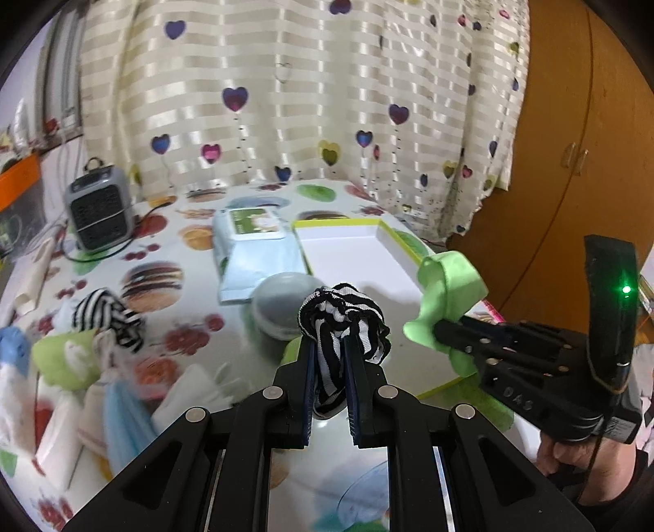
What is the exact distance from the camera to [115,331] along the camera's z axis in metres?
0.171

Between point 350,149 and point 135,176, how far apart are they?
547 mm

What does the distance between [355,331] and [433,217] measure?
93.3 cm

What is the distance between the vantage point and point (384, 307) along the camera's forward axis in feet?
0.974

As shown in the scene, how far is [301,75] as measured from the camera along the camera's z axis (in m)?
0.437

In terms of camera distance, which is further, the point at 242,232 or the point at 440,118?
the point at 440,118

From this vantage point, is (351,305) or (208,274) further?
(208,274)

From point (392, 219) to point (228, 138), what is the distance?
420mm

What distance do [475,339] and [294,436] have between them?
0.142 meters

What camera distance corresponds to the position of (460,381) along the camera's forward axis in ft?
0.739

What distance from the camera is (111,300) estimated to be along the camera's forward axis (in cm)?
17.0

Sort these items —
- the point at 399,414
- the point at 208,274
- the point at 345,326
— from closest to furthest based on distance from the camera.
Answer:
the point at 399,414, the point at 345,326, the point at 208,274

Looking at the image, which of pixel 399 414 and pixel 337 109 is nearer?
pixel 399 414

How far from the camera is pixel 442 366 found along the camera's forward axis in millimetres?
237

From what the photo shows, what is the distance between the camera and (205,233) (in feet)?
1.216

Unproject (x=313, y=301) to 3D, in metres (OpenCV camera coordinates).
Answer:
(-0.006, 0.011, 0.117)

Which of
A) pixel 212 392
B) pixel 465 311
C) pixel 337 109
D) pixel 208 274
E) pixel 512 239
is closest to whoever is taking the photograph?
pixel 212 392

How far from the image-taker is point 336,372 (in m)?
0.100

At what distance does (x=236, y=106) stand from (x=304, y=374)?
1.999 feet

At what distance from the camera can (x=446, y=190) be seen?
85.2cm

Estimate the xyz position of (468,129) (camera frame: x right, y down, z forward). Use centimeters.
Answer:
(50.1, -52.4, 66.9)

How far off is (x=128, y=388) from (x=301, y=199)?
18.41 inches

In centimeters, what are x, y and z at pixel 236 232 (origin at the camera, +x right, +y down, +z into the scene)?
(-9.7, -4.9, 25.5)
